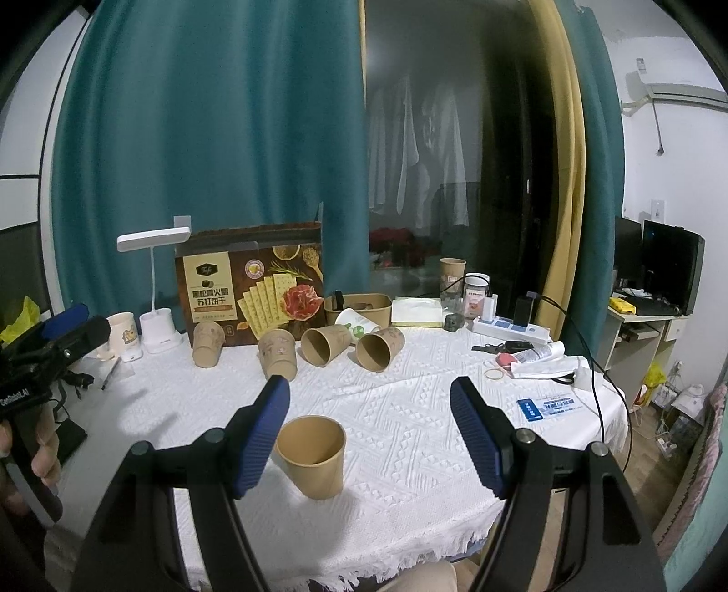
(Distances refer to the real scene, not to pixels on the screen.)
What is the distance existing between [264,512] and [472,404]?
11.06 inches

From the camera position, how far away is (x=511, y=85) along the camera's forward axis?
85.7 centimetres

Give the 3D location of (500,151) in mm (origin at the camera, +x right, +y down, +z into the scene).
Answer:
(612, -711, 1056)

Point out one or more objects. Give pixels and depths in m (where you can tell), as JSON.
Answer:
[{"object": "blue card", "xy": [546, 405], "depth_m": 0.377}, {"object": "paper bowl", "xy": [359, 307]}, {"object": "mug", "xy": [122, 334]}, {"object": "cracker box", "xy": [250, 286], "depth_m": 0.560}, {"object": "white desk lamp", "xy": [154, 291], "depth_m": 0.537}, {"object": "table", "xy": [409, 432], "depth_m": 0.361}]

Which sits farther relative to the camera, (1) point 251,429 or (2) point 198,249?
(2) point 198,249

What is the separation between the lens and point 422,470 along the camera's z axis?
0.295 meters

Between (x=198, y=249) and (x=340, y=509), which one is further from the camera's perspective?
(x=198, y=249)

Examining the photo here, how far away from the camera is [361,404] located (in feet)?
1.387

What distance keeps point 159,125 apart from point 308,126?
0.399 metres

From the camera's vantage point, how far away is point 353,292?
2.475 ft

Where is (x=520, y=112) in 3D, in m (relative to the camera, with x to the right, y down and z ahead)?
(0.661, -0.837, 0.869)

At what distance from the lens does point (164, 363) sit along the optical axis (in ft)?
1.603

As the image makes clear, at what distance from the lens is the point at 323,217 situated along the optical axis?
0.665 meters

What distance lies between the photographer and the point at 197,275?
1.707ft

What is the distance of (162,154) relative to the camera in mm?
472

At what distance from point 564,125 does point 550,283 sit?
1.990ft

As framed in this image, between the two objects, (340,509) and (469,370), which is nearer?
(340,509)

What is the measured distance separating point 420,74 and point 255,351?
1566 mm
